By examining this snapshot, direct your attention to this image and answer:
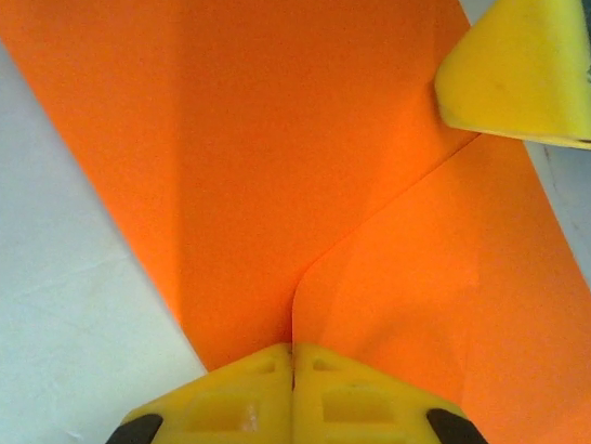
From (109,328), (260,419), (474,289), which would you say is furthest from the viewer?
(474,289)

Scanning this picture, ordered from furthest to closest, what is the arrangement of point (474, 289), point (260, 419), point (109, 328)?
point (474, 289) → point (109, 328) → point (260, 419)

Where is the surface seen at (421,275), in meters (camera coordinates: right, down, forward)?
(0.031, 0.013, 0.107)

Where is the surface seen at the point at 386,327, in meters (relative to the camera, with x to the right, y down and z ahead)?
(0.022, 0.025, 0.104)

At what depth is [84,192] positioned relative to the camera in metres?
0.083

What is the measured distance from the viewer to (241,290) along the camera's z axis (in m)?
0.093

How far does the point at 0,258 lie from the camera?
7.9 cm

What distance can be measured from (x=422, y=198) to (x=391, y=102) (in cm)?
2.5

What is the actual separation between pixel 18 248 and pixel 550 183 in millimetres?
130

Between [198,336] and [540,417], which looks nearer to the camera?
[198,336]

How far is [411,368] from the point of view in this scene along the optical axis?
0.106m

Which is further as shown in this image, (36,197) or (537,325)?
(537,325)

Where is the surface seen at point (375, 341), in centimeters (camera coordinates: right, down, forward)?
(1.9, 2.9, 10.3)

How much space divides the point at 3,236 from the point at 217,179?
0.138 ft

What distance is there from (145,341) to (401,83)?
83 mm

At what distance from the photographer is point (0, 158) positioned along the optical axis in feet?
0.257

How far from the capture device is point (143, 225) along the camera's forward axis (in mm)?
86

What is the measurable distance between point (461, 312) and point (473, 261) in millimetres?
13

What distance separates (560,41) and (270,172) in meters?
0.059

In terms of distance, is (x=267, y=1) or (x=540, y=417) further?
(x=540, y=417)

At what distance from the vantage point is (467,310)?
111mm

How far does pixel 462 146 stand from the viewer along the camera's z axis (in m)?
0.109

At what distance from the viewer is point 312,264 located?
98 mm
